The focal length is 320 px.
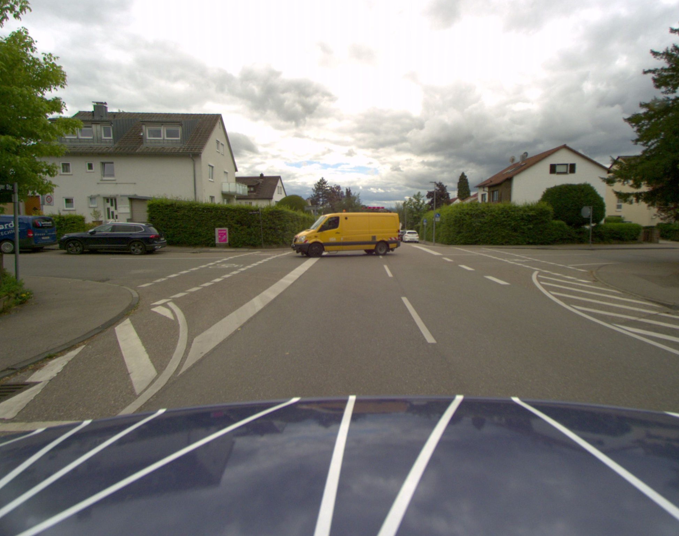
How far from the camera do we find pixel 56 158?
822 centimetres

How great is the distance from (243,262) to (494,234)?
65.9ft

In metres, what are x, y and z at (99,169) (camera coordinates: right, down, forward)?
(-19.08, -7.90, 25.53)

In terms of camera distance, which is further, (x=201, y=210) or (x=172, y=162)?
(x=172, y=162)

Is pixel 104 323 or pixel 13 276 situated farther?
pixel 13 276

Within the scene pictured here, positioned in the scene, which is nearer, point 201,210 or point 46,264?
point 46,264

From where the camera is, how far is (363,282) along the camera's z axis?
9989 mm

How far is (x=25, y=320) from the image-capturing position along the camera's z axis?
22.3 feet

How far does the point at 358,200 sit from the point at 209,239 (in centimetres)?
4452

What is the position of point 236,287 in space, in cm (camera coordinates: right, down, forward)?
(-306, 56, 984)

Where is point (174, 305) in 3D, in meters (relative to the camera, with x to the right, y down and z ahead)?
(-3.94, 0.86, 7.94)

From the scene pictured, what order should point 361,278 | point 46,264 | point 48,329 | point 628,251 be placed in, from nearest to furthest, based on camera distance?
1. point 48,329
2. point 361,278
3. point 46,264
4. point 628,251

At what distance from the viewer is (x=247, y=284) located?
10.2 m

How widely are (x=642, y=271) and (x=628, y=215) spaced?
35378 millimetres

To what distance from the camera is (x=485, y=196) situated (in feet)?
123

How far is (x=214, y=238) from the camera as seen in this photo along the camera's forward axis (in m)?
21.2

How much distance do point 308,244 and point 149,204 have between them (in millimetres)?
11450

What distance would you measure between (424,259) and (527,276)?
5.93m

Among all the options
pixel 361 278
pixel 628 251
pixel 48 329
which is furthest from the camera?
pixel 628 251

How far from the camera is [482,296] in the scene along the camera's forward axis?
8270 millimetres

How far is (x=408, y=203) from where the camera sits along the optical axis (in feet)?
235

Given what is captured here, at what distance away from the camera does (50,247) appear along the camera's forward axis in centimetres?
1722

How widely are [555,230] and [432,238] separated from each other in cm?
1299
